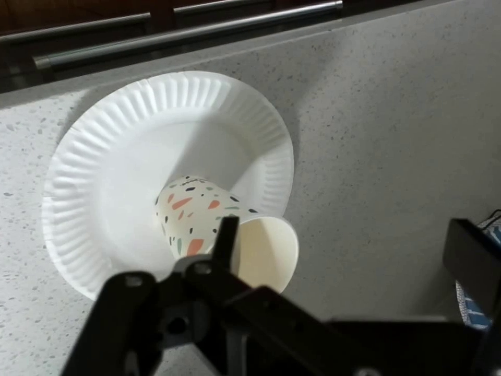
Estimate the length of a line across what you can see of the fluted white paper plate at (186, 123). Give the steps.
Physical size ~ 20.8 cm
Opposite edges: (44, 235), (276, 111)
Size in the image = sqrt((276 - 44)**2 + (235 - 111)**2) = 263 px
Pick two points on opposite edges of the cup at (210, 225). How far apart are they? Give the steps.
Physical size ~ 12.7 cm
Opposite edges: (155, 205), (297, 258)
Size in the image = sqrt((297 - 155)**2 + (258 - 205)**2) = 152 px
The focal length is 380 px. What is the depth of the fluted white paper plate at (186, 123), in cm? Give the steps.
Distance = focal length * physical size / size in the image = 380 * 20.8 / 263 = 30.1 cm
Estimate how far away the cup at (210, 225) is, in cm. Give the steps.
Distance = focal length * physical size / size in the image = 380 * 12.7 / 152 = 31.8 cm
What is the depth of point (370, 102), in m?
0.436
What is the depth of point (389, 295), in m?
0.676
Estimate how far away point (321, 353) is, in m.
0.074
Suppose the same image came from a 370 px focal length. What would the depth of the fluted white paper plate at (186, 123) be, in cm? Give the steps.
Distance = focal length * physical size / size in the image = 370 * 20.8 / 263 = 29.3 cm
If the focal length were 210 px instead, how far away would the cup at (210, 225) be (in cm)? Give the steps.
Distance = focal length * physical size / size in the image = 210 * 12.7 / 152 = 17.5 cm
